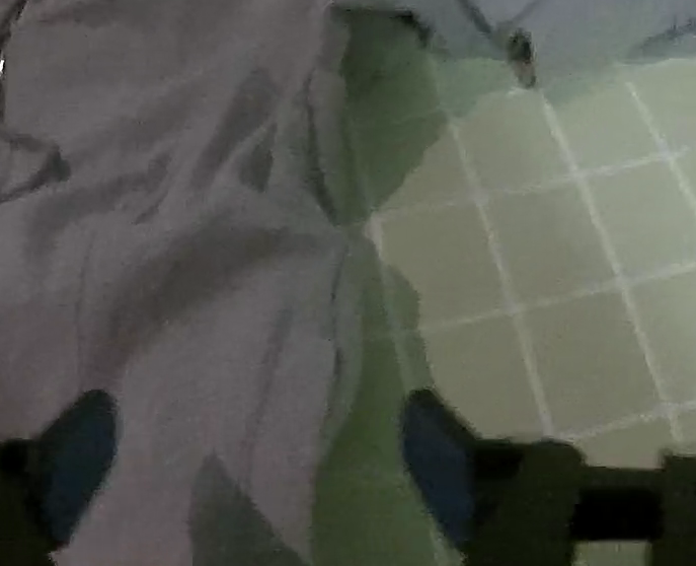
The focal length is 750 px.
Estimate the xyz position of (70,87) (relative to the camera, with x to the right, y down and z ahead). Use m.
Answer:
(-0.130, -0.091, 0.333)

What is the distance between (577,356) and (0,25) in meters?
0.319

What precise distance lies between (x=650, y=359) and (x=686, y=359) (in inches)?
0.52

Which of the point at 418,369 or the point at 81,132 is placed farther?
the point at 81,132

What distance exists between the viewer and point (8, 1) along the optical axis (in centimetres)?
35.6

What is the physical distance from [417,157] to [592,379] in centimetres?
11.5

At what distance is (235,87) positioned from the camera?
1.042 ft

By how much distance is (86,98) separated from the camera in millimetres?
329

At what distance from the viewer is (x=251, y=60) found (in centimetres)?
33.5

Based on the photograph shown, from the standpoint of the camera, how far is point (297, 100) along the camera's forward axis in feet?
1.008

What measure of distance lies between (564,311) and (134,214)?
0.538 feet

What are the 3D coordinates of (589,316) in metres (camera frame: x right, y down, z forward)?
(0.085, 0.013, 0.260)

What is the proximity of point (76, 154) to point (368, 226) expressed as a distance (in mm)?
130

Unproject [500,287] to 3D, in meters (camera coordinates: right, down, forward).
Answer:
(0.055, 0.002, 0.271)

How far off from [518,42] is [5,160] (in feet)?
0.765

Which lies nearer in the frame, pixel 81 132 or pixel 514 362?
pixel 514 362

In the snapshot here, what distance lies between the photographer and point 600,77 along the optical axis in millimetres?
315

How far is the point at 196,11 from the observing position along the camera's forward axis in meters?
0.359

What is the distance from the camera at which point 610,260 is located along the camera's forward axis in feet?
0.886

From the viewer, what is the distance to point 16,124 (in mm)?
329
